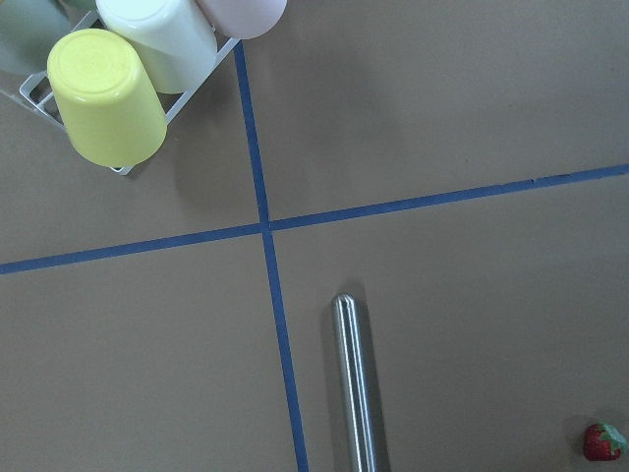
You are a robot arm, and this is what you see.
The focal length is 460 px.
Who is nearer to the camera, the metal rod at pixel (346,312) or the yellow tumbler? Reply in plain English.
The yellow tumbler.
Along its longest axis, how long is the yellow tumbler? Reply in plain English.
Roughly 9.9 centimeters at its longest.
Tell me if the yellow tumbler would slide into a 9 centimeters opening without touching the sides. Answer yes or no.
yes
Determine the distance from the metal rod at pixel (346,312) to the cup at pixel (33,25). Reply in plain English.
roughly 34.1 centimeters
